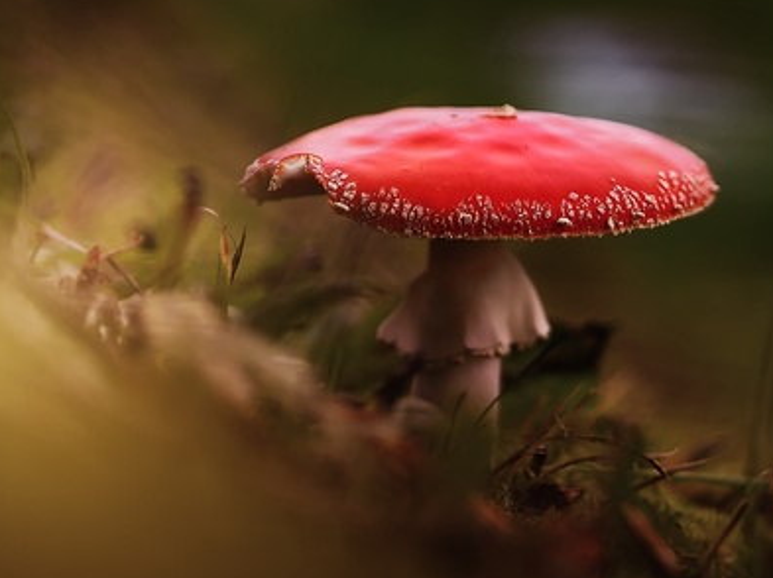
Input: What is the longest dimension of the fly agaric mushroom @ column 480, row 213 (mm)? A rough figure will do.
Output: Around 113 millimeters, longest side.
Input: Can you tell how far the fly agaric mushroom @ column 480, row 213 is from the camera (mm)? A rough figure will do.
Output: About 291 millimeters from the camera.
